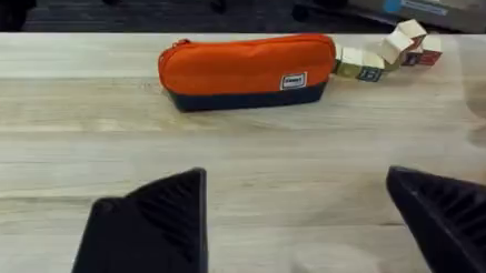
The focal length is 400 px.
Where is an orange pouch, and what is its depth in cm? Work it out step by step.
Pixel: (263, 72)
Opposite edges: (160, 76), (331, 68)
Size in pixels = sqrt((331 - 160)**2 + (76 - 68)**2) = 171 px
Physical size ~ 22.8 cm
Distance = focal length * physical size / size in pixels = 400 * 22.8 / 171 = 53.3 cm
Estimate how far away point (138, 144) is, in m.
0.53
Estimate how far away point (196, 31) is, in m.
1.85
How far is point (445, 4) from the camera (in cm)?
183.1
